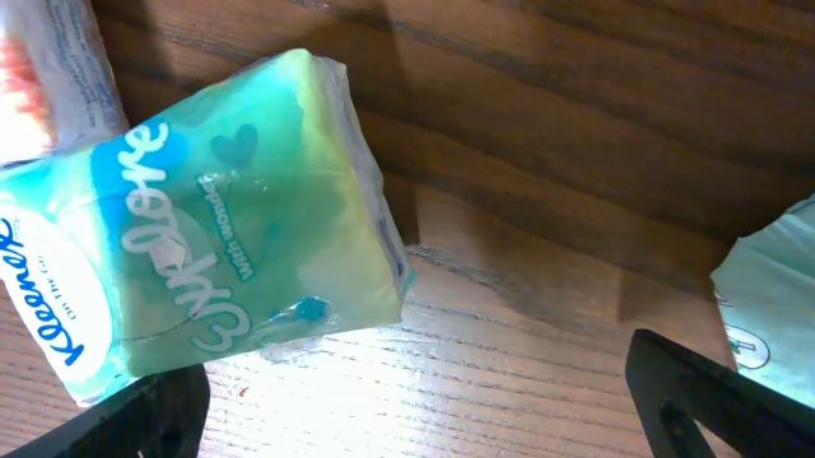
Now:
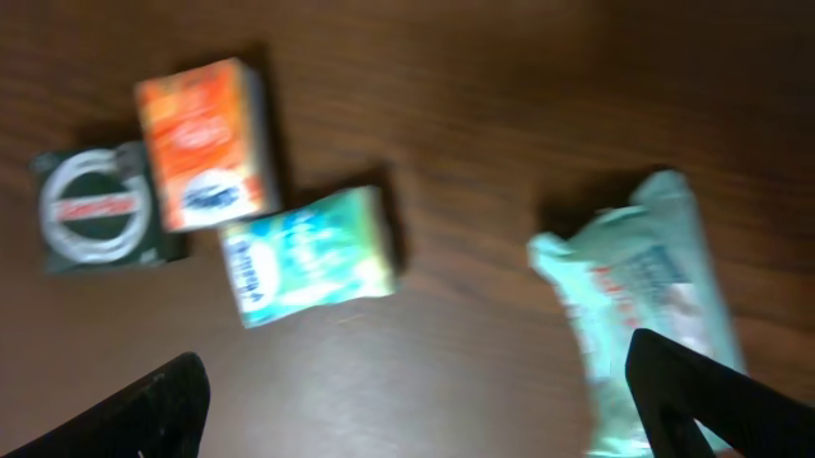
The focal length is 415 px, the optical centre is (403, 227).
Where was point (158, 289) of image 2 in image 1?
out of view
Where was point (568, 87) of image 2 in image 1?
out of view
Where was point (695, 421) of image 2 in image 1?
on the gripper
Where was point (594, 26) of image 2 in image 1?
out of view
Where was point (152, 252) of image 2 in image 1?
out of view
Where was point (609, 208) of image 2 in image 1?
out of view
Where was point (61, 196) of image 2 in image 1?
out of view
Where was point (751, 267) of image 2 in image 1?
out of view
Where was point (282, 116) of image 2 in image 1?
out of view
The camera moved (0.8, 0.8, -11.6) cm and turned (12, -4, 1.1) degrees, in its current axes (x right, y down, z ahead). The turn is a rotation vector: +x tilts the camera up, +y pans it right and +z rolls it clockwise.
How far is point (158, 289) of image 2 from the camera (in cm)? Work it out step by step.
Same point in image 1: out of view, so can't triangulate
Estimated depth ≈ 22.8 cm
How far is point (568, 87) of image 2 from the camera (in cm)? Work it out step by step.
Same point in image 1: out of view, so can't triangulate
Estimated depth ≈ 20.2 cm
